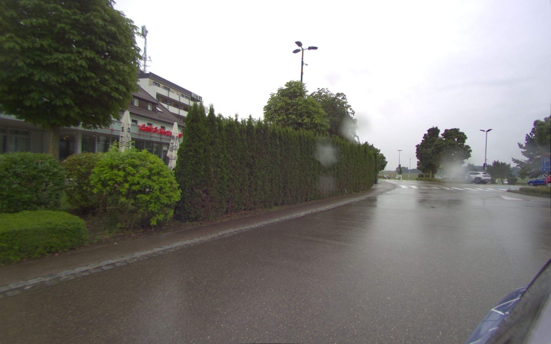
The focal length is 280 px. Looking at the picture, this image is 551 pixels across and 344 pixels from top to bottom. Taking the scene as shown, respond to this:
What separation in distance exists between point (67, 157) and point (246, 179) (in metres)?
4.67

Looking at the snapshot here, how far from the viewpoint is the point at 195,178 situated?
23.6 feet

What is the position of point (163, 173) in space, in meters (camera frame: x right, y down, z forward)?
(-2.41, 0.10, 6.35)

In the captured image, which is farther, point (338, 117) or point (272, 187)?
point (338, 117)

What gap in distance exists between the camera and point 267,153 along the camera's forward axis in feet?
31.9

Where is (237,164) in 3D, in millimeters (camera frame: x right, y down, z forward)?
(-1029, -115, 8474)

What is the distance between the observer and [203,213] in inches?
289

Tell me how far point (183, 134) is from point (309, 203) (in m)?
6.34

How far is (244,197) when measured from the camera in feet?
28.7

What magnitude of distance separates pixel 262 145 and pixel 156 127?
16.0 meters

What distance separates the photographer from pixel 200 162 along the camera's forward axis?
7255mm

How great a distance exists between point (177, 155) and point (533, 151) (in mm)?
76572

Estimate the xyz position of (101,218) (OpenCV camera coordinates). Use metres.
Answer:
(-3.92, 1.10, 6.58)

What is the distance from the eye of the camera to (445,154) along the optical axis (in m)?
36.7

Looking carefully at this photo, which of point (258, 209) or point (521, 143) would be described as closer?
point (258, 209)

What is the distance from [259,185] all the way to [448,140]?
118ft

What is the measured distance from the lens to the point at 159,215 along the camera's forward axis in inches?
241

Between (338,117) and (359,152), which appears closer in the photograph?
(359,152)

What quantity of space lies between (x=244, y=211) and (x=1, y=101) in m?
7.79

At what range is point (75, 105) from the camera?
8719mm

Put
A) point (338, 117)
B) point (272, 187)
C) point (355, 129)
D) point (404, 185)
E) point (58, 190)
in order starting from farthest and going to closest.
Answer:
point (355, 129) > point (338, 117) > point (404, 185) > point (272, 187) > point (58, 190)

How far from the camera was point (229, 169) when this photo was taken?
26.9 ft

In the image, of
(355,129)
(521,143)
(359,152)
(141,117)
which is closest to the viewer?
(359,152)
